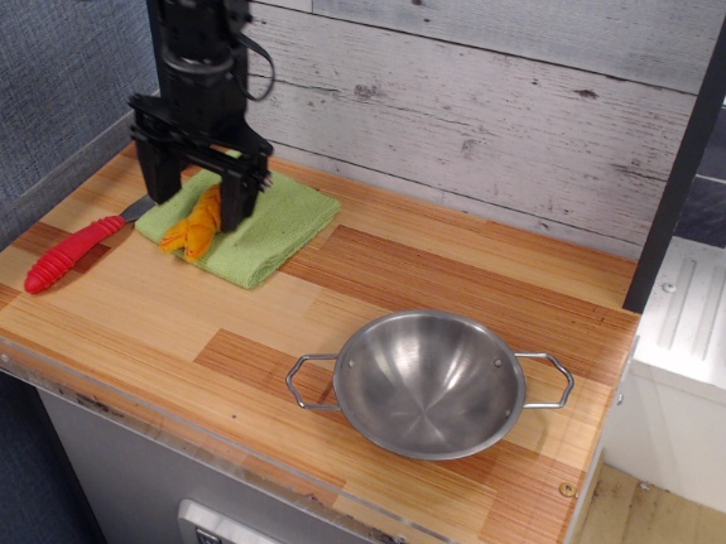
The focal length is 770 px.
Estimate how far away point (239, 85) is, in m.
0.469
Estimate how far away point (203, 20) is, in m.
0.414
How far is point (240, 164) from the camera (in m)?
0.466
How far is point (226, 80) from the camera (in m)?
0.453
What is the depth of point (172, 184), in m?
0.522
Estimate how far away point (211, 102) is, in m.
0.448
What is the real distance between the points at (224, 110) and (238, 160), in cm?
3.1
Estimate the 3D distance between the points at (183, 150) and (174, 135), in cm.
1.4
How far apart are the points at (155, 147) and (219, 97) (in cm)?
5.9
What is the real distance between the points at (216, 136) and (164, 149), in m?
0.049
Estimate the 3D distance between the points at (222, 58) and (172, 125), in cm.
5.5
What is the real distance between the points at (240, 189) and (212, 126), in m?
0.041
